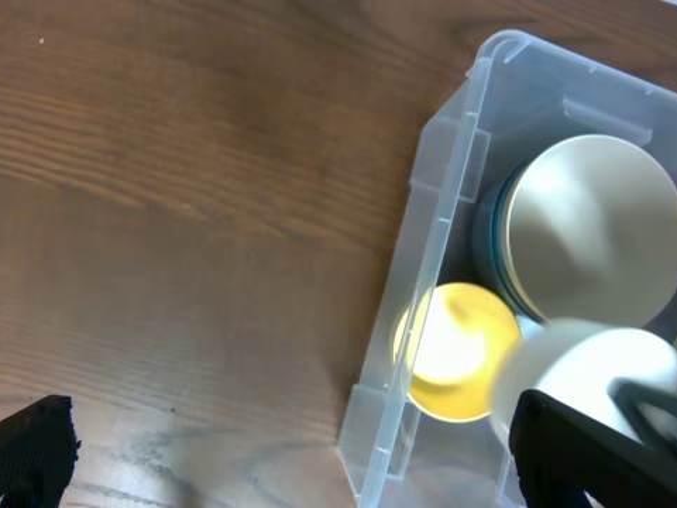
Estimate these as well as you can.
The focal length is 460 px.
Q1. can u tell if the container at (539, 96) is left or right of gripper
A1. Right

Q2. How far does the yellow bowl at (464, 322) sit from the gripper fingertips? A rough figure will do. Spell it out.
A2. Fifteen inches

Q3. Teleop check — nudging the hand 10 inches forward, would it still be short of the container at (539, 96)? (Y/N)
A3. Y

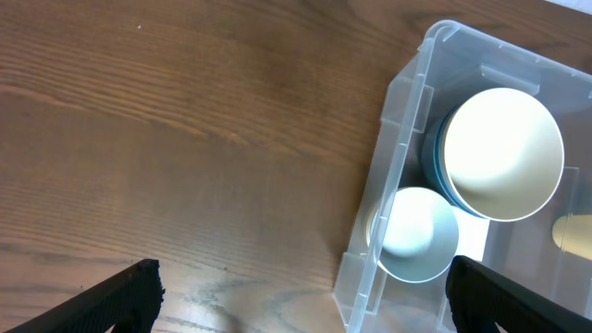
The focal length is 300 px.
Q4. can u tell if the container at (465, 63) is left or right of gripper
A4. Right

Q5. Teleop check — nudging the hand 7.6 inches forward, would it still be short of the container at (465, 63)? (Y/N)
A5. Y

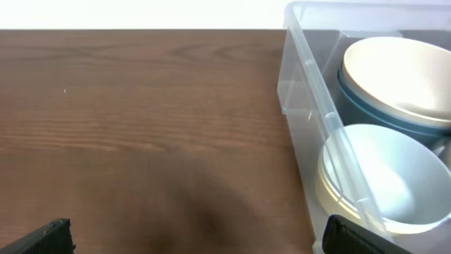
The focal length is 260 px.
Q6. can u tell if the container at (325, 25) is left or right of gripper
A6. Right

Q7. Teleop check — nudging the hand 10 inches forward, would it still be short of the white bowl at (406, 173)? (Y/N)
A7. N

